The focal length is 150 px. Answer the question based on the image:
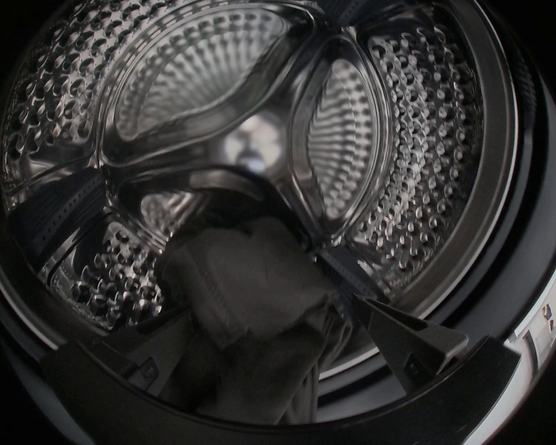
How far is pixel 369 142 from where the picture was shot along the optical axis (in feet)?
0.834

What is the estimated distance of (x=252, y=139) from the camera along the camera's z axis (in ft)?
0.553

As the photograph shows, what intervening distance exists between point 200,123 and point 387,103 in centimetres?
30.8

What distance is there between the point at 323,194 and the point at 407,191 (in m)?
0.153

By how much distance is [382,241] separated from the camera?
0.805ft

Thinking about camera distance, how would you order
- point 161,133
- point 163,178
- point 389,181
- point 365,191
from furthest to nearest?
point 365,191 → point 389,181 → point 163,178 → point 161,133

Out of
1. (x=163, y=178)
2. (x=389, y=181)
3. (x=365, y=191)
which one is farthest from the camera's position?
(x=365, y=191)

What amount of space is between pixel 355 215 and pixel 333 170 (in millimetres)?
117

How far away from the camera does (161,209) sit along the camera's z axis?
0.685 ft

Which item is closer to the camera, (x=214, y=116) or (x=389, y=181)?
(x=214, y=116)

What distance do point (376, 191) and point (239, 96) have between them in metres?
0.295

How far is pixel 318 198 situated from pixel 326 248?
0.323ft

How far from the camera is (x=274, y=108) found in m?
0.157

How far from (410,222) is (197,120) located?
34.5 cm

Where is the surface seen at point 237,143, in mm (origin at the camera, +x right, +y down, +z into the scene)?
(-48, -96, 167)

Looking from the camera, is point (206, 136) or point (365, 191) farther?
point (365, 191)

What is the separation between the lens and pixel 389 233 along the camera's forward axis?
235 mm

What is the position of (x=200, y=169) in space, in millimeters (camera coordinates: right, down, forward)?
(-101, -71, 181)

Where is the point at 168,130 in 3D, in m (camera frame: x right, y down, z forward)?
(-0.137, -0.117, 0.146)

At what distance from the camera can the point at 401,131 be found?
194 mm

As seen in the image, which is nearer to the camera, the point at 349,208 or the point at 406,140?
the point at 406,140

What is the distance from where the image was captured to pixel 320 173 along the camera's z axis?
24.3 centimetres

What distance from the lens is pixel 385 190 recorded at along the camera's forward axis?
252 millimetres
